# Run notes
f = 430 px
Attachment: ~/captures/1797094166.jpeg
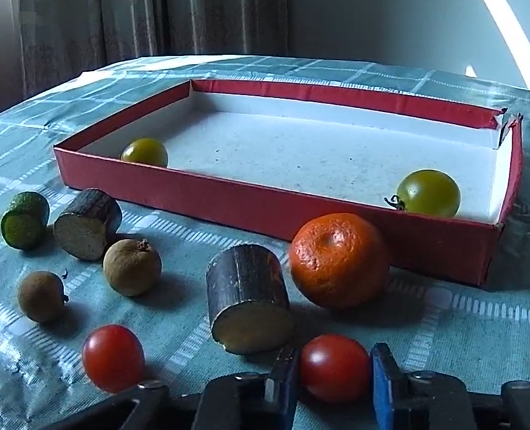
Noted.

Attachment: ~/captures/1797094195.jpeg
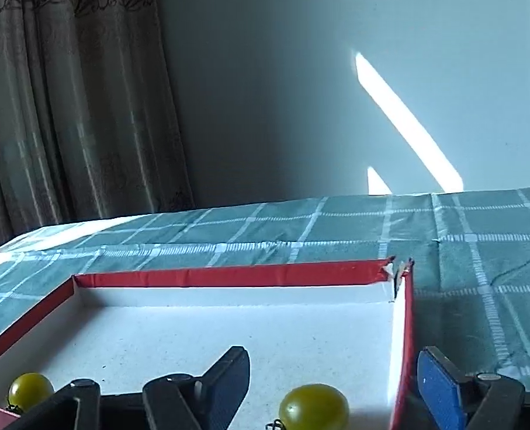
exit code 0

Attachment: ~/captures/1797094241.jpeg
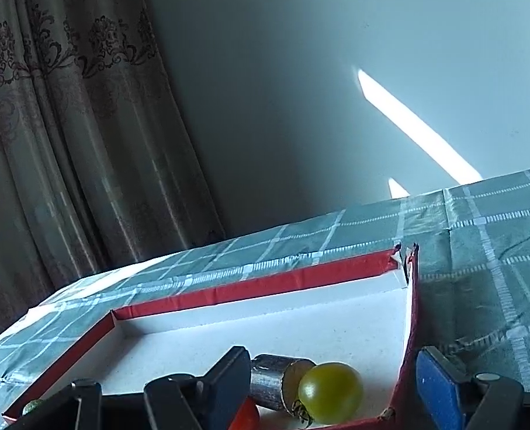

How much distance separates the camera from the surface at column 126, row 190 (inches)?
49.2
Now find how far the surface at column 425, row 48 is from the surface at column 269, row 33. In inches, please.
17.6
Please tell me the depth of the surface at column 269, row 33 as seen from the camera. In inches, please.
46.0
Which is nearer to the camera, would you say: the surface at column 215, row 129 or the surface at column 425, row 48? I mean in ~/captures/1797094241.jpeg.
surface at column 425, row 48
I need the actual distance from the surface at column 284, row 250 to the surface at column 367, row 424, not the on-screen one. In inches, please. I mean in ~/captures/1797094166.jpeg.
4.6
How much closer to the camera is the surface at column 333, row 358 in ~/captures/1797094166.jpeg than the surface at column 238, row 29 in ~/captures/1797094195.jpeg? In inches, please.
41.4
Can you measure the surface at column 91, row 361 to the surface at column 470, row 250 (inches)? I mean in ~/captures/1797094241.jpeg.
15.1
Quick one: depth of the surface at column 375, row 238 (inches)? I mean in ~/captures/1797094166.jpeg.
7.1
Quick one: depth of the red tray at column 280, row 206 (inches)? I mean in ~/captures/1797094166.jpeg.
8.9
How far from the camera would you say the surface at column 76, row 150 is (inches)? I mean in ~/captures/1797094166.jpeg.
13.2
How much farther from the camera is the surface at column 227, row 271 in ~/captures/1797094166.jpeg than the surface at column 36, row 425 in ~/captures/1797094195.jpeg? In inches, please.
4.1
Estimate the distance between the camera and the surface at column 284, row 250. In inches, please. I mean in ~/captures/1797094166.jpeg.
9.2
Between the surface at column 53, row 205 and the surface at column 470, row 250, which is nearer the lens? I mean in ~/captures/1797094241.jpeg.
surface at column 470, row 250
